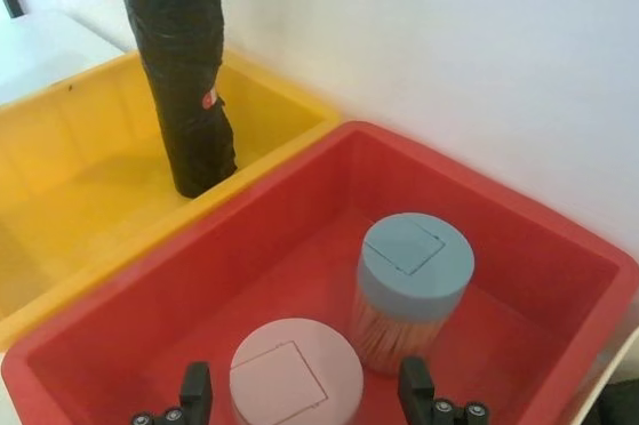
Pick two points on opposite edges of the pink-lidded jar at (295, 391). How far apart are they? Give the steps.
Actual span: about 4.7 cm
Endpoints: (232, 396), (363, 387)
Apparent span = sqrt((363 - 232)^2 + (396 - 387)^2) = 131 px
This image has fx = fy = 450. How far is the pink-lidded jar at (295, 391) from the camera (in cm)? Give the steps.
Depth = focal length * actual span / apparent span = 450 * 4.7 / 131 = 16.1 cm
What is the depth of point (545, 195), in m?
0.250
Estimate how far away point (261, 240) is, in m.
0.270
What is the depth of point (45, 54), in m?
0.468
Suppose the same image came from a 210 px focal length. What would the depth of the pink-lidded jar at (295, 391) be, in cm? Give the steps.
Depth = focal length * actual span / apparent span = 210 * 4.7 / 131 = 7.5 cm
